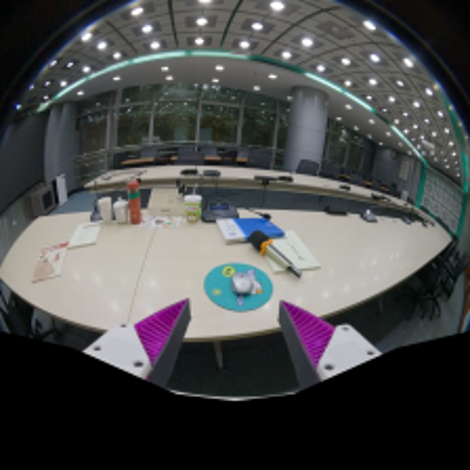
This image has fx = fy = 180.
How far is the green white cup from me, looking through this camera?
34.3 inches
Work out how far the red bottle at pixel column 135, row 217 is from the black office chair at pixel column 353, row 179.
165.8 inches
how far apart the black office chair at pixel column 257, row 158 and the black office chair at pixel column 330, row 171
73.6 inches
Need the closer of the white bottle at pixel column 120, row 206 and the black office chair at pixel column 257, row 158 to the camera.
the white bottle
